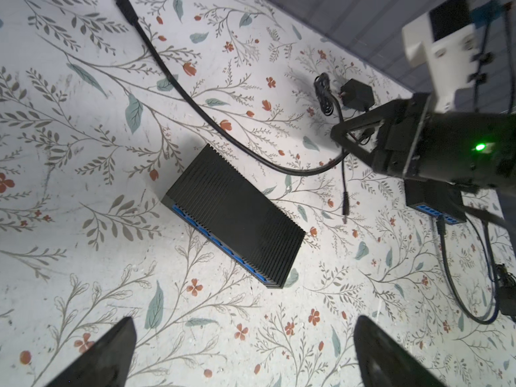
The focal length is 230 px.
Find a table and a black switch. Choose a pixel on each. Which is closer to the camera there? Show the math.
Table: at (27, 174), depth: about 17.6 cm
Black switch: at (233, 215), depth: about 21.8 cm
Depths: 17.6 < 21.8
Answer: table
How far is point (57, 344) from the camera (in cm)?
16.1
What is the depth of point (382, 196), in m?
0.374
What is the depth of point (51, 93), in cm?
19.6
